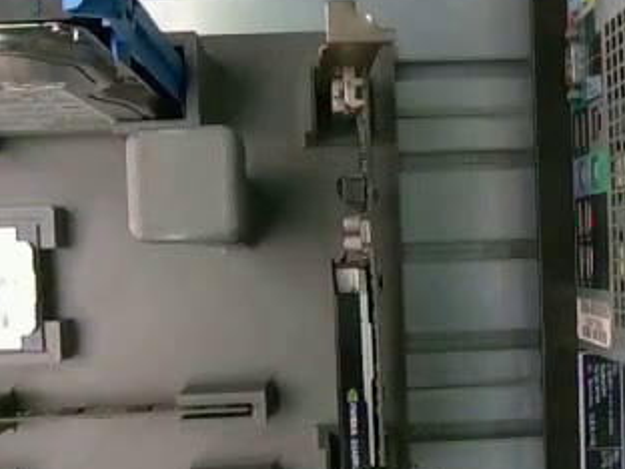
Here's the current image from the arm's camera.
Q1. What is the depth value of point <353, 181>? Roughly is fine.
A1. ~27 cm

Q2. In this picture, how far from the camera is point <149, 181>? Roughly is fine.
A2. ~20 cm

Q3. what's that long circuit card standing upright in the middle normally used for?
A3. processing computer graphics

Q4. Work out how much farther the gpu seen at <355, 359> lies from the camera than point <235, 161> does. Roughly is fine.
A4. ~6 cm

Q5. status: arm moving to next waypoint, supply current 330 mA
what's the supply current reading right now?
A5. the supply current is 330 mA.

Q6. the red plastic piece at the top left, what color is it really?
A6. blue

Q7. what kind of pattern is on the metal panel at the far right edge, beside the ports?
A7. a grid of small holes

Q8. Range to point <351, 261>? Roughly is fine.
A8. ~27 cm

